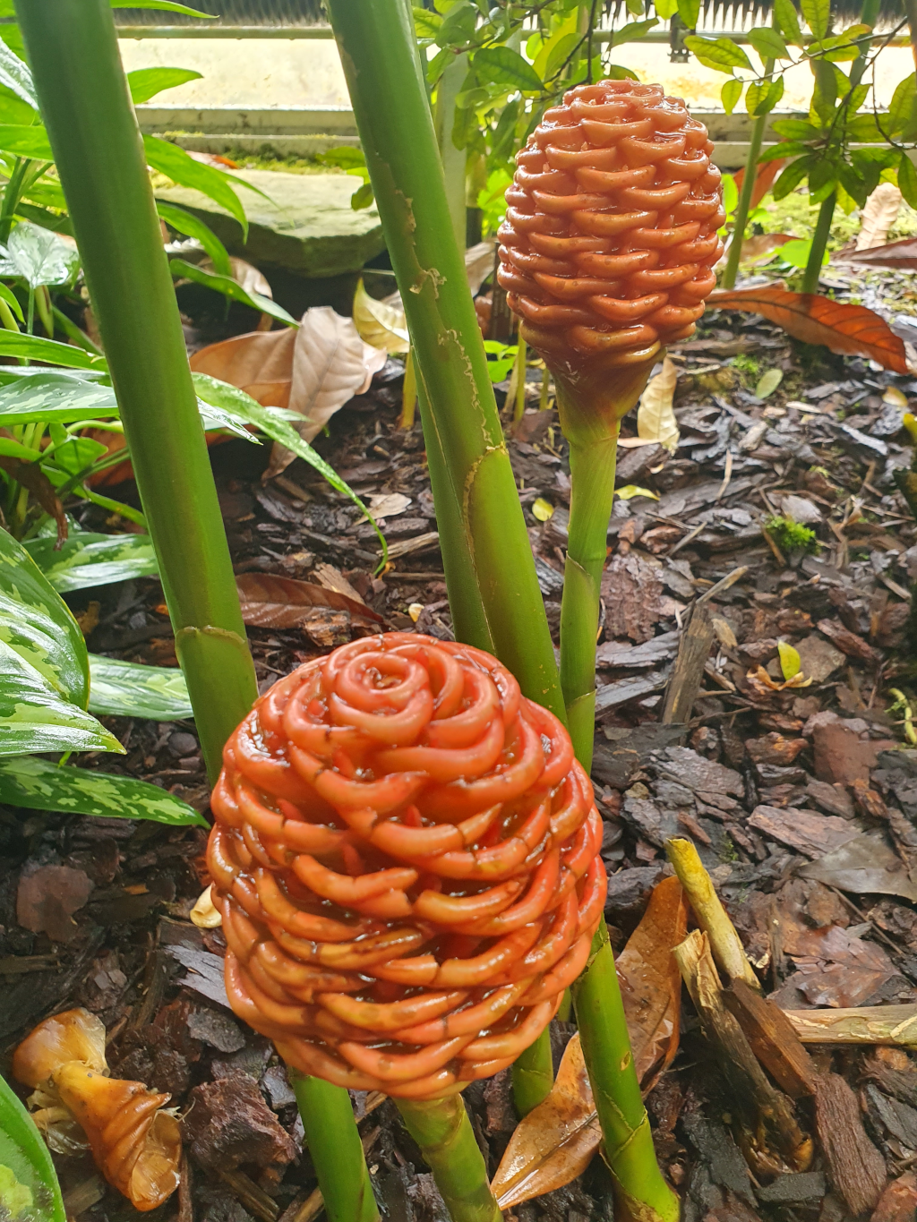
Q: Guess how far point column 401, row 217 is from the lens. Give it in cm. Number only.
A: 20.3
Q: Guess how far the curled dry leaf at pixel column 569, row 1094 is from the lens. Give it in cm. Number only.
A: 31.3
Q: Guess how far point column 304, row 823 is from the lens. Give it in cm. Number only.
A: 19.0
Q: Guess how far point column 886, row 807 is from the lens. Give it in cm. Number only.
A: 41.4
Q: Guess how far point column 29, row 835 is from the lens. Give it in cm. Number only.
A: 38.5
